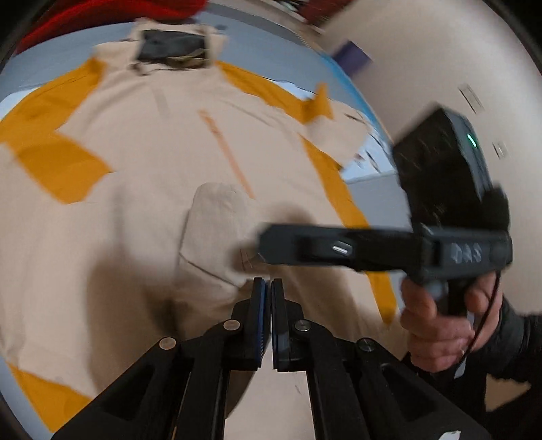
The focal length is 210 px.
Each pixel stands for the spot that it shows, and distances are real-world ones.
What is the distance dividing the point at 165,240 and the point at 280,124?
1.001ft

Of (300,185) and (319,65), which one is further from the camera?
(319,65)

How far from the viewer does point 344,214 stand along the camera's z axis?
379 millimetres

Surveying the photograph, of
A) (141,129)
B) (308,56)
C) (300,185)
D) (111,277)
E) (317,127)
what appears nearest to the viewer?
(111,277)

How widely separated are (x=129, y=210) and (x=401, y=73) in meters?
1.487

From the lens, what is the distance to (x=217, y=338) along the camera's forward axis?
2.77 inches

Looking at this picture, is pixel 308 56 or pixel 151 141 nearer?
pixel 151 141

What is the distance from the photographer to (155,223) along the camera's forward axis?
0.590 ft

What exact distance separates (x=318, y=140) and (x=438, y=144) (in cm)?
34.2

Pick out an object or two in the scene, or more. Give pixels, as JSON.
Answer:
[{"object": "pale wall", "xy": [423, 51]}]

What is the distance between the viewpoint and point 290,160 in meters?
0.342

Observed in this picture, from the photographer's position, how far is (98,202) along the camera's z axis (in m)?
0.150

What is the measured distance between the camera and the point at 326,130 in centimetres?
44.2

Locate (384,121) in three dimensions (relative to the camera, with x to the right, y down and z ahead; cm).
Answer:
(73.8, -70.3, 106.3)

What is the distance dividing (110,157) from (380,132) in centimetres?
105.1

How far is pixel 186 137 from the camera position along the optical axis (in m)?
0.235

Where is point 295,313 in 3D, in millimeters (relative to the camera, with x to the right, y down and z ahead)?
(11, 37, 88)

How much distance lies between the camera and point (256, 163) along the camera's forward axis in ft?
0.968
